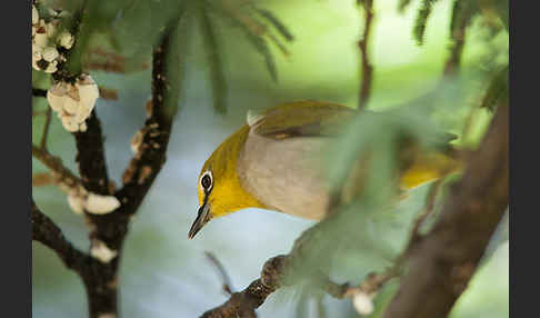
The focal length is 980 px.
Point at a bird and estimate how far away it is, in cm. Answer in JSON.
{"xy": [292, 165], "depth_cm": 31.7}
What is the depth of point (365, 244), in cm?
24.8
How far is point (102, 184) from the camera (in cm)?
36.1
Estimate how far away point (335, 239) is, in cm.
24.8
